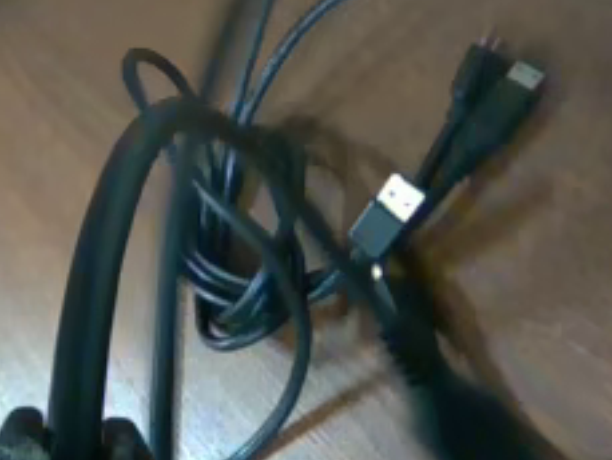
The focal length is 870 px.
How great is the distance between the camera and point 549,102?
31.6 centimetres

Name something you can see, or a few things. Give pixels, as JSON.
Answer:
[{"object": "cables", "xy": [92, 303]}]

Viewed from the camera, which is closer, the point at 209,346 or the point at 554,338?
the point at 554,338

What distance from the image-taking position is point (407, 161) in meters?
0.343

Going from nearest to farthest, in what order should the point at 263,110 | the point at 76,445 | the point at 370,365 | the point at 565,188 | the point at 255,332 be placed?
the point at 76,445 → the point at 565,188 → the point at 370,365 → the point at 255,332 → the point at 263,110

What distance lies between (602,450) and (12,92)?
1.402 ft

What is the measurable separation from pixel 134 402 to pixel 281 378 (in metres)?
0.083

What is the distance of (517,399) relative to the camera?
29.2 centimetres

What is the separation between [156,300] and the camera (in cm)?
40.2

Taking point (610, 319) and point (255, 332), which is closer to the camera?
point (610, 319)

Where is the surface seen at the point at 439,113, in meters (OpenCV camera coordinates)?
(0.047, -0.044, 0.342)

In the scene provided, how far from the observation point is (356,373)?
0.329m

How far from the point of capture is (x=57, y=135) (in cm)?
50.6

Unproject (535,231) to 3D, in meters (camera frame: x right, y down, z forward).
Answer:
(0.070, -0.001, 0.305)

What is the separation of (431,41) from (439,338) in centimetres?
11.6

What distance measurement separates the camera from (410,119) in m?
0.349

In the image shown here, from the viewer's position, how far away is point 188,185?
40.0cm

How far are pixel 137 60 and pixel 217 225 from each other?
144 mm
